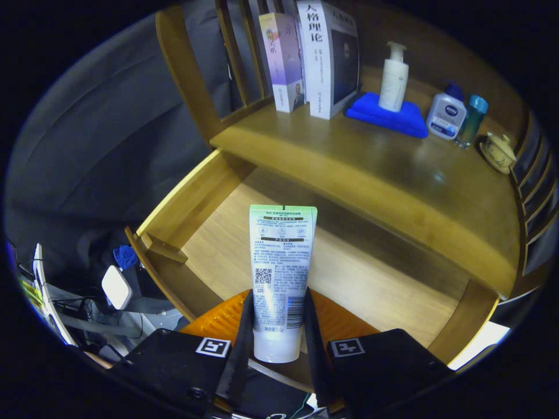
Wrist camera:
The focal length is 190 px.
range offset the blue cloth @ (390, 119) behind the surface at (381, 202) ... 54 millimeters
camera depth of the tube @ (280, 273) ... 114 millimeters
range to the countertop @ (372, 168) ... 197 millimeters
the surface at (197, 183) observed depth ... 270 millimeters
depth reading for the open drawer @ (208, 233) ... 314 millimeters
the surface at (248, 237) depth ... 301 millimeters
closest between the surface at (351, 272) and the surface at (255, 309) ... the surface at (255, 309)
estimated depth of the surface at (305, 231) ... 112 millimeters
